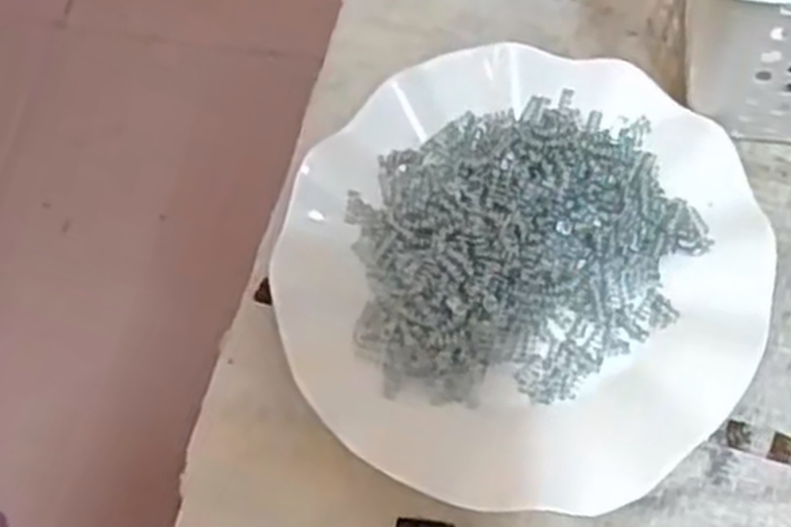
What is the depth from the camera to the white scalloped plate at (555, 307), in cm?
39.1
